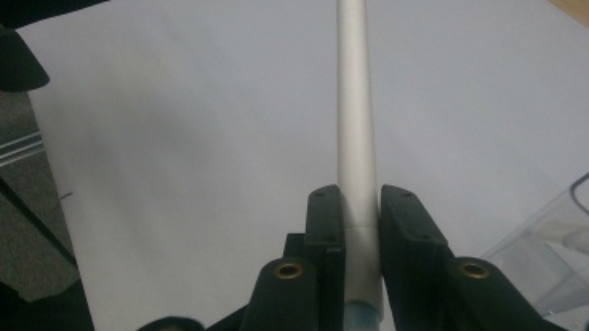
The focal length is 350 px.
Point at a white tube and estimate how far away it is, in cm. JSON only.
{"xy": [362, 285], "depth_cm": 8.2}
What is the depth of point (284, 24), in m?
0.34
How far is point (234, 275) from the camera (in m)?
0.22
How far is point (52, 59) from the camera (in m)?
0.31
